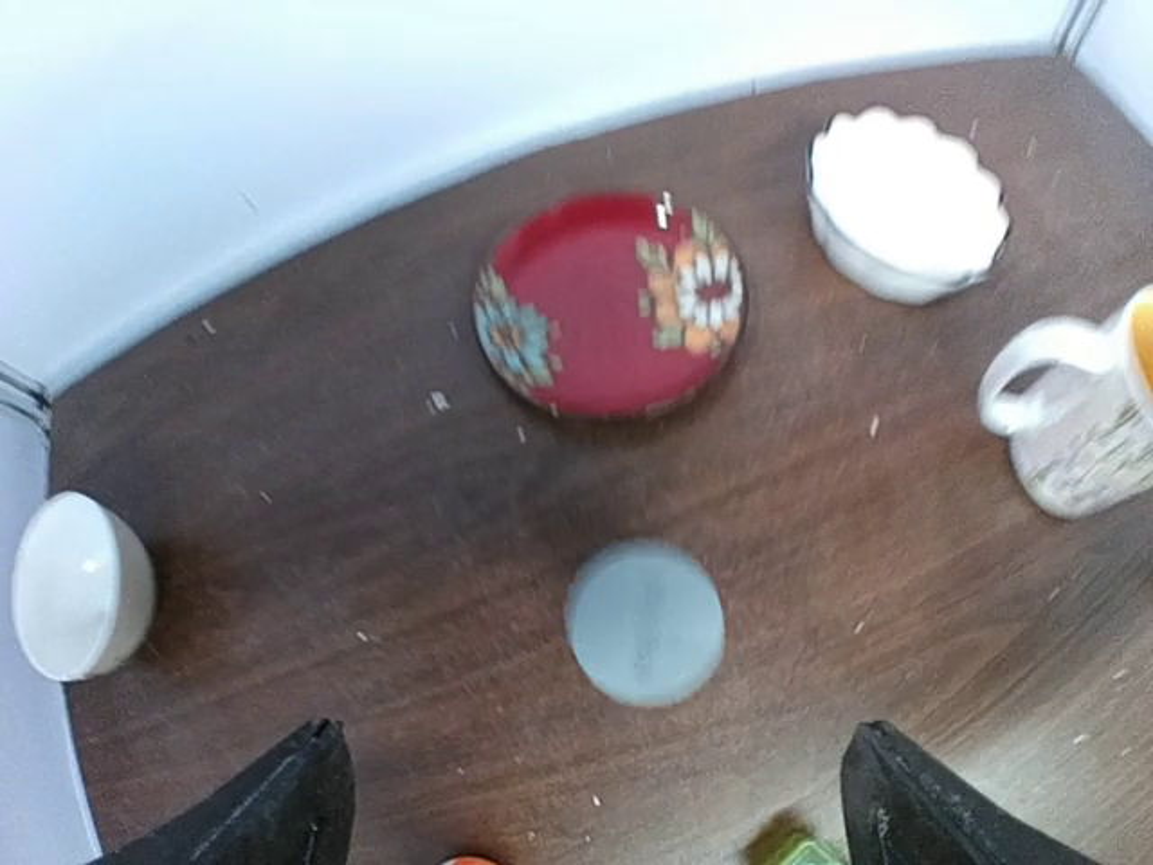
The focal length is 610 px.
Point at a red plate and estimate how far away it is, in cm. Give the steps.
Location: (609, 314)
Edges: (474, 306), (744, 306)
Span in the image = 744 − 474 = 270 px
Physical span ≈ 15.8 cm
Distance from the camera = focal length × physical span ÷ span in the image = 610 × 15.8 ÷ 270 = 35.7 cm
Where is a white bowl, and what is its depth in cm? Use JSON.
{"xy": [910, 217], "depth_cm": 32.4}
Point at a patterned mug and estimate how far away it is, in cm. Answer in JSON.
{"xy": [1078, 427], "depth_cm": 23.7}
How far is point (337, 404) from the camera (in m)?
0.358
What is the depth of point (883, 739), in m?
0.082
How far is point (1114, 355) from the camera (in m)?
0.206
